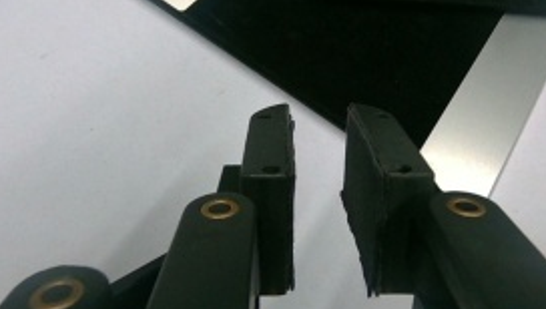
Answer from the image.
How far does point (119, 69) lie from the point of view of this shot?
About 0.157 m
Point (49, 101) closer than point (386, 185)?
No
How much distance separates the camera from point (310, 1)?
About 0.181 m
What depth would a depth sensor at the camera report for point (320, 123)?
About 0.158 m
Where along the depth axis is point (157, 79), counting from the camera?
About 0.157 m
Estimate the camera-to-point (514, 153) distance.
About 0.163 m
